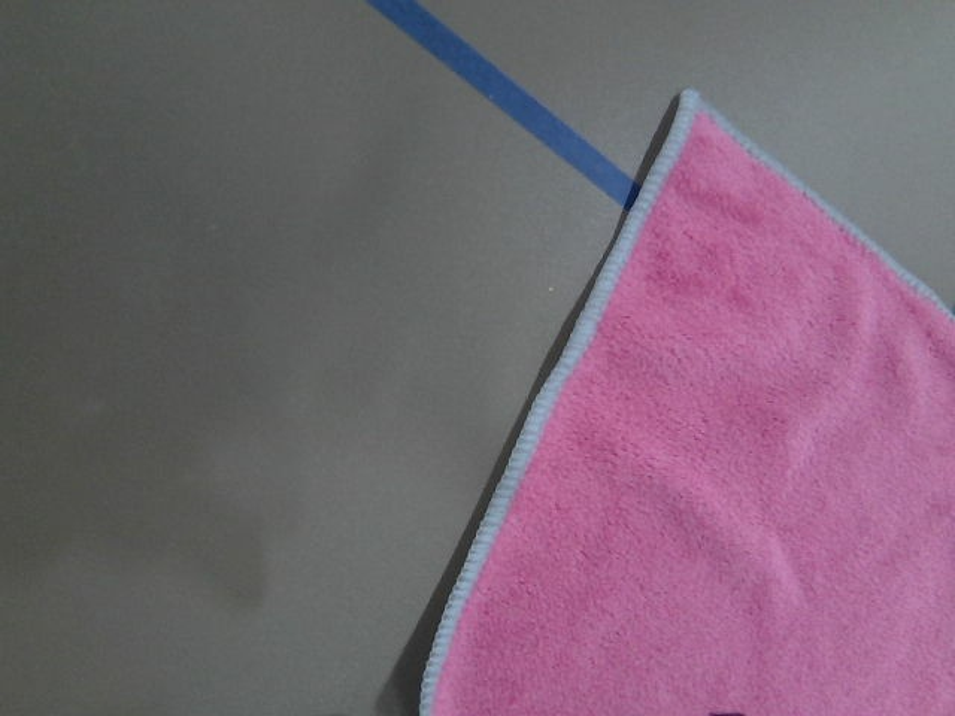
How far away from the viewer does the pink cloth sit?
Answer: 24.7cm
